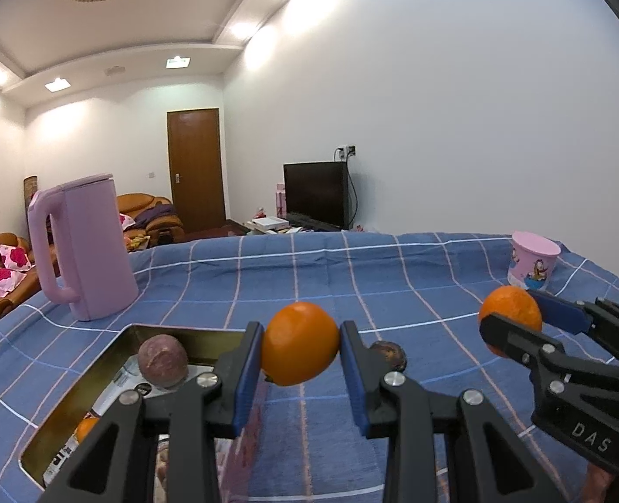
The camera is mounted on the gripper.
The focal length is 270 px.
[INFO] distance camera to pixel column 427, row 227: 4 ft
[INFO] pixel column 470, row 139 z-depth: 3 ft
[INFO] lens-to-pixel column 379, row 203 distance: 5 ft
